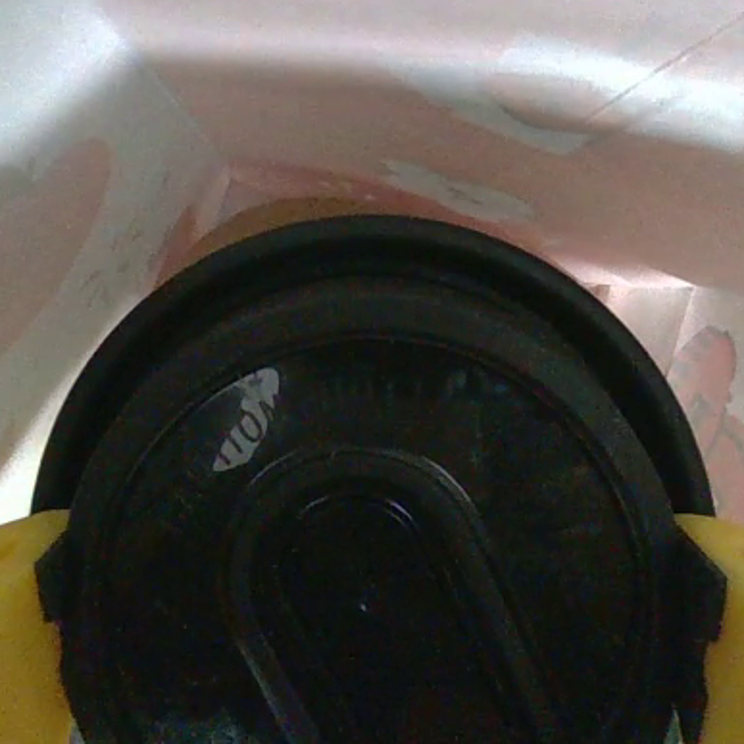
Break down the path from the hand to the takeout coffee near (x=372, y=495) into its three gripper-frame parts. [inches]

left by 0.0 inches; up by 0.7 inches; back by 0.3 inches

